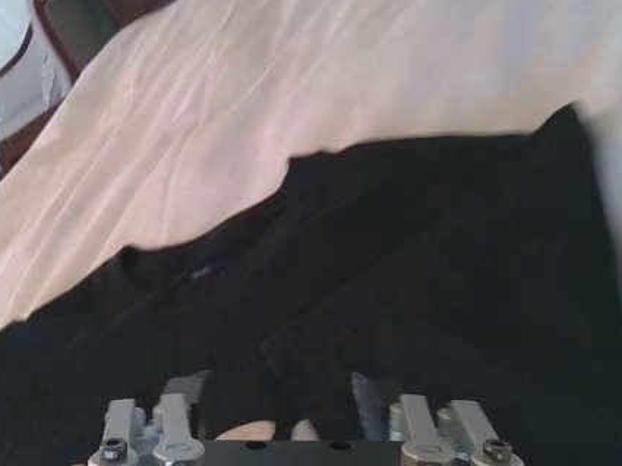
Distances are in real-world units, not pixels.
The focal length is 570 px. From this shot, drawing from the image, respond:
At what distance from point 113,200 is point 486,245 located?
16.60 inches

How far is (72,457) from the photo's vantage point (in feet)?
1.01

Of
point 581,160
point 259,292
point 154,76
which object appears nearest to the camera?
point 581,160

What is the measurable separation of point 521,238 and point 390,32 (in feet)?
0.98

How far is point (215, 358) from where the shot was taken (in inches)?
12.39

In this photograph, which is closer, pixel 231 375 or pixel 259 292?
pixel 231 375

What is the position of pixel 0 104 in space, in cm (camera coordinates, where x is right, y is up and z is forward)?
(-193.9, 80.5, 345.2)

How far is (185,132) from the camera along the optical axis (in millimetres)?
606

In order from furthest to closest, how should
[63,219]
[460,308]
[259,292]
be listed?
[63,219] > [259,292] > [460,308]

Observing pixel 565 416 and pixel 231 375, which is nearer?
pixel 565 416

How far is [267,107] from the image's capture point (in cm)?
54.5

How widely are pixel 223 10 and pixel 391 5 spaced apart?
456 millimetres

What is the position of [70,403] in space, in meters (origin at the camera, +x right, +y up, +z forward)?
(-0.148, -0.106, 0.338)

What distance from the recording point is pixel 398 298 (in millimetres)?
285

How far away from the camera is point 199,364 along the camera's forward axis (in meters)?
0.32

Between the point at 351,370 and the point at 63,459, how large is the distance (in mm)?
178

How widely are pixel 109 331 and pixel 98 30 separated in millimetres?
3036

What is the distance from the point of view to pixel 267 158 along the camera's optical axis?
0.47 metres

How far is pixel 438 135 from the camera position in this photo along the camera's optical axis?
37.6cm

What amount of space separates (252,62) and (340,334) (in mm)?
466

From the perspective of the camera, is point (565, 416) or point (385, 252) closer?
point (565, 416)

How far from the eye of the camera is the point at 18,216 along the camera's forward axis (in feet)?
2.45

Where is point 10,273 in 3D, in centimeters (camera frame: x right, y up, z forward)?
(-33.4, -4.5, 60.9)
